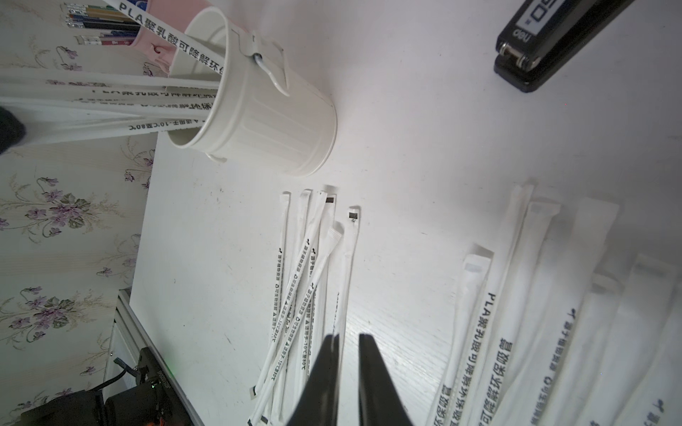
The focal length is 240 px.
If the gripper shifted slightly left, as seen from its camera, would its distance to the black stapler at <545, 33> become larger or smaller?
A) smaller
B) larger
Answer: B)
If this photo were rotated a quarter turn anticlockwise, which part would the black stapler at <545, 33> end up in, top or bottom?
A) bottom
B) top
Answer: B)
